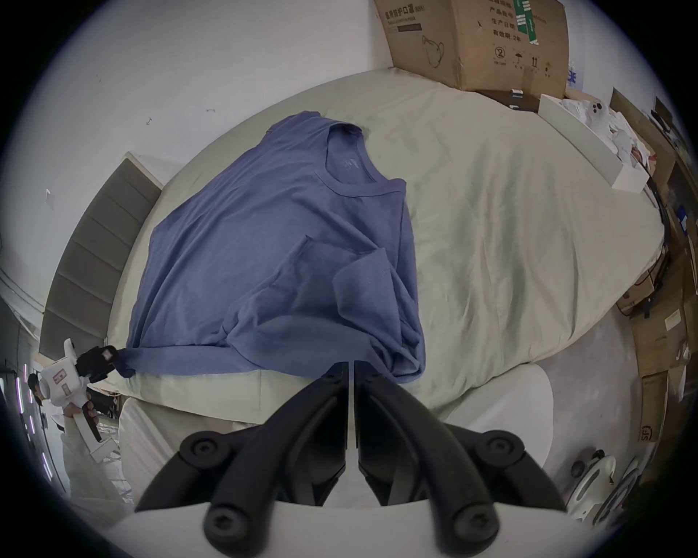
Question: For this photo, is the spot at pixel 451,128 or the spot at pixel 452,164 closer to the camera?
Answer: the spot at pixel 452,164

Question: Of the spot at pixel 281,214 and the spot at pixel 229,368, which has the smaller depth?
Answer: the spot at pixel 229,368

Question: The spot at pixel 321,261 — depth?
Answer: 21.4 centimetres

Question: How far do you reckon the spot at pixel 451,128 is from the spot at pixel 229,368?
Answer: 49.4 centimetres

